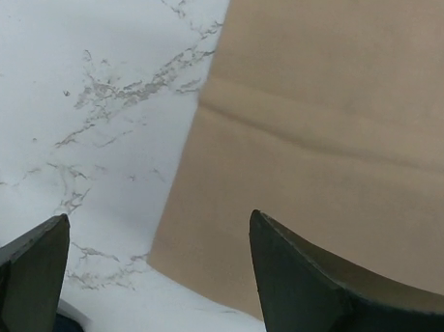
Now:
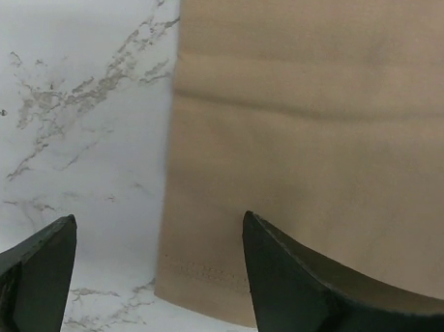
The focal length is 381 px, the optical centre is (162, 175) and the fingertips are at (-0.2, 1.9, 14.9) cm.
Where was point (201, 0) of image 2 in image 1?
[233, 41]
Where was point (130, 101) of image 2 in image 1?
[164, 104]
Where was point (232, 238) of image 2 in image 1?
[220, 228]
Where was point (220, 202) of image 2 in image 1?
[215, 195]
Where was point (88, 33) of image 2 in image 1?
[146, 48]
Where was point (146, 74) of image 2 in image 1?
[182, 87]
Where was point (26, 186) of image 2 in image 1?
[68, 155]
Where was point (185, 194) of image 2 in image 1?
[189, 184]
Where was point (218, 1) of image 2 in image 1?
[244, 45]
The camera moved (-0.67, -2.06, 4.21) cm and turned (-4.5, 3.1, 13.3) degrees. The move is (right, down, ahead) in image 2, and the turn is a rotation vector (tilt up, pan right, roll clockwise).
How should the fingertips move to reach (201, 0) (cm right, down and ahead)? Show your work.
Match in image 1: (233, 41)
Lens distortion: small
Without the rotation = (233, 41) rotated by (4.5, -3.1, -13.3) degrees = (177, -3)
Parallax in x = 177 − 201 = -24 px
Pixels from centre = 177 − 162 = 15 px
Depth = (focal length × move right − pixels from centre × move ahead) ÷ parallax = (381 × (-0.67) − 15 × 4.21) ÷ (-24) = (-255.27 − 63.15) ÷ (-24) = -318.42 ÷ (-24) = 13.3 cm
Right of the camera = (x − centre x) × depth ÷ focal length = (201 − 162) × 13.3 ÷ 381 = 1.4 cm
Down from the camera = (y − centre y) × depth ÷ focal length = (0 − 175) × 13.3 ÷ 381 = -6.1 cm
From the fingertips = (right, down, depth) − fingertips = (1.4, -6.1, 13.3) − (-0.2, 1.9, 14.9) = (1.6, -8.0, -1.6) cm
If I closed now, would that point be between the fingertips? no
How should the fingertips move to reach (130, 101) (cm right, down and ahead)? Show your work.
Match in image 1: (164, 104)
Lens distortion: small
Without the rotation = (164, 104) rotated by (4.5, -3.1, -13.3) degrees = (123, 76)
Parallax in y = 76 − 101 = -25 px
Pixels from centre = 76 − 175 = -99 px
Depth = (focal length × move down − pixels from centre × move ahead) ÷ parallax = (381 × (-2.06) − (-99) × 4.21) ÷ (-25) = (-784.86 − (-416.79)) ÷ (-25) = -368.07 ÷ (-25) = 14.7 cm
Right of the camera = (x − centre x) × depth ÷ focal length = (130 − 162) × 14.7 ÷ 381 = -1.2 cm
Down from the camera = (y − centre y) × depth ÷ focal length = (101 − 175) × 14.7 ÷ 381 = -2.9 cm
From the fingertips = (right, down, depth) − fingertips = (-1.2, -2.9, 14.7) − (-0.2, 1.9, 14.9) = (-1.0, -4.8, -0.2) cm
If I closed now, would that point be between the fingertips? no
